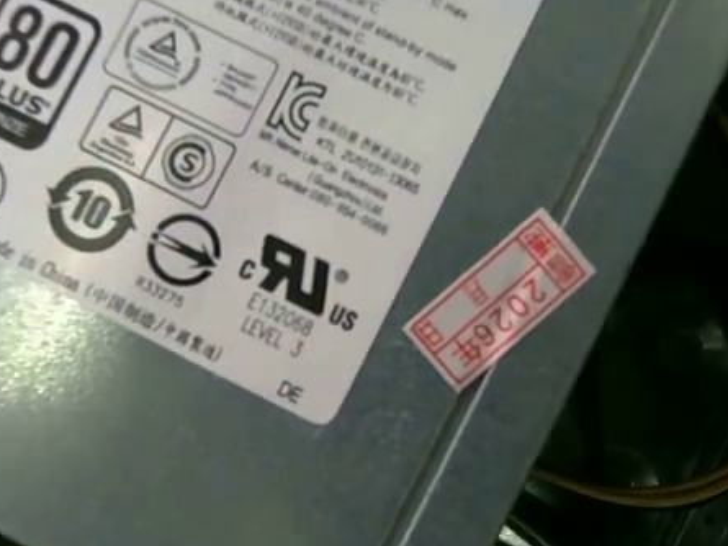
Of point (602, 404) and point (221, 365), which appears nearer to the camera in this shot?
point (221, 365)

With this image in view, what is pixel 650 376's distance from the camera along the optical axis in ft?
0.680

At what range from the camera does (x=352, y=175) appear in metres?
0.053

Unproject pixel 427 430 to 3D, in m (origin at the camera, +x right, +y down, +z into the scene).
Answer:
(0.005, 0.013, 0.051)

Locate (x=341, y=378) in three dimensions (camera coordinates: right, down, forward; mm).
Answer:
(-2, 8, 51)

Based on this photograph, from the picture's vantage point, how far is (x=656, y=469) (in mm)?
204

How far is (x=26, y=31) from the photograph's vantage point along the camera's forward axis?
5.3 centimetres

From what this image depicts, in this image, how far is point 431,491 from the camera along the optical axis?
0.167ft

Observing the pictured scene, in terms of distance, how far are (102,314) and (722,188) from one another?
0.495ft

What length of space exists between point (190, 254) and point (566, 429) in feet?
0.583

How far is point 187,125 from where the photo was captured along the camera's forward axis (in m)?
0.053

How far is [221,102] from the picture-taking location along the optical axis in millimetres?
53

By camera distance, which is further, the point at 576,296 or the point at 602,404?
the point at 602,404

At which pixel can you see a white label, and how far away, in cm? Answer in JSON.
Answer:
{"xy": [228, 234], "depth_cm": 5.2}

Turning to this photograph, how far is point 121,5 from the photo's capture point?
53mm

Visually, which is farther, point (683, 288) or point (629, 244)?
point (683, 288)

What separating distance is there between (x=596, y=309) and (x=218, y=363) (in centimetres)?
3.1
